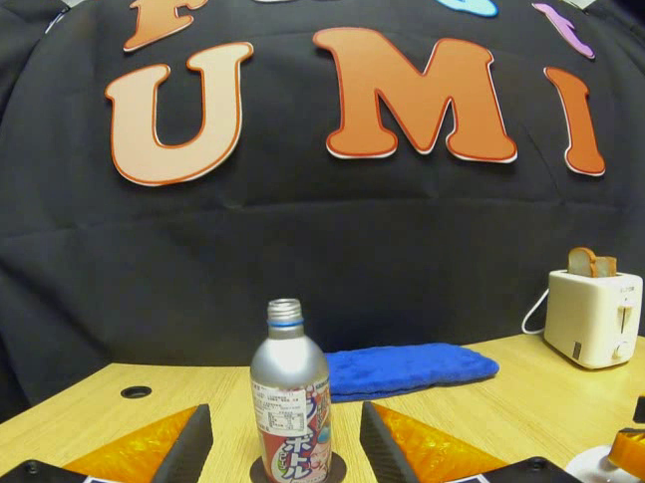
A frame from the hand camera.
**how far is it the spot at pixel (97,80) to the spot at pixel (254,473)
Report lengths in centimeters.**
77.8 cm.

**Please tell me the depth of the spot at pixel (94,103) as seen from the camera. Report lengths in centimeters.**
45.4 cm.

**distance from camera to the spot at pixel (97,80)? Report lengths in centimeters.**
45.3 cm.

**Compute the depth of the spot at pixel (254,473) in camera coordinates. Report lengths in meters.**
0.205 m.

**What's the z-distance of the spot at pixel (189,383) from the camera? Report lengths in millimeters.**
414 mm.

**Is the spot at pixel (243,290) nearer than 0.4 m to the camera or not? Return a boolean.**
False

